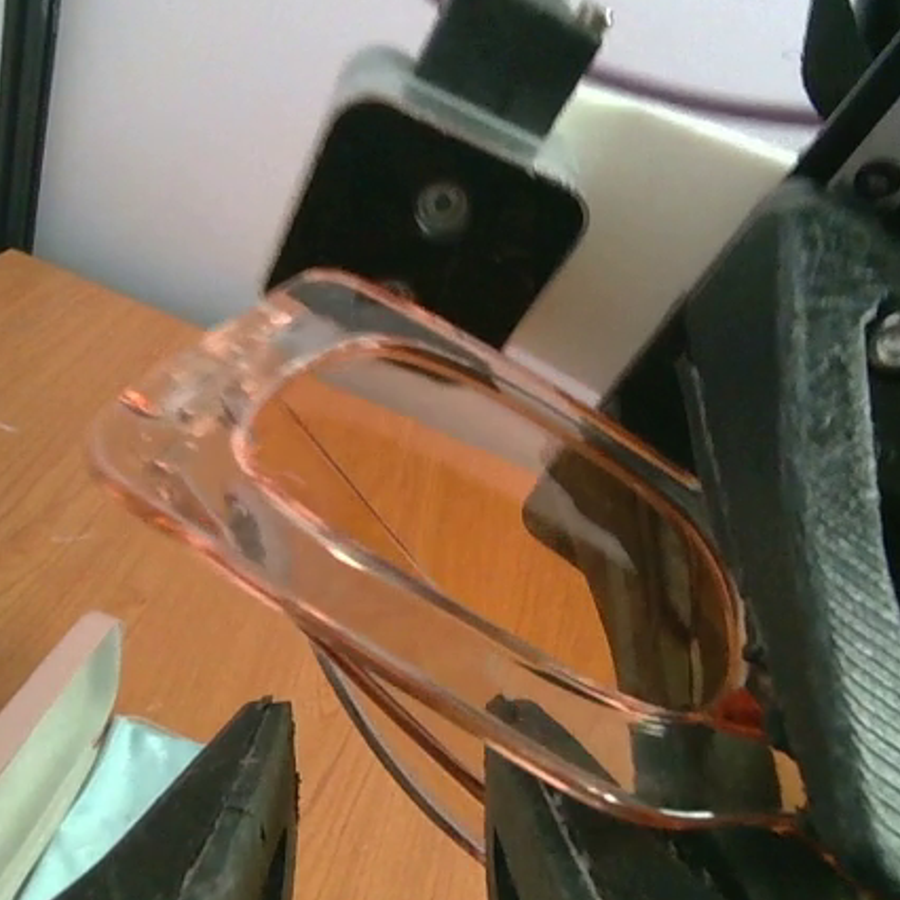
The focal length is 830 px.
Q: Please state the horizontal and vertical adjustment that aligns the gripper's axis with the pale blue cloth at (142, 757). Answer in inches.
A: You'd move 4.4 in to the left and 8.5 in down.
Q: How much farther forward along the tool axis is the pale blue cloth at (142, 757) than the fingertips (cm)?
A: About 21.3 cm along the axis.
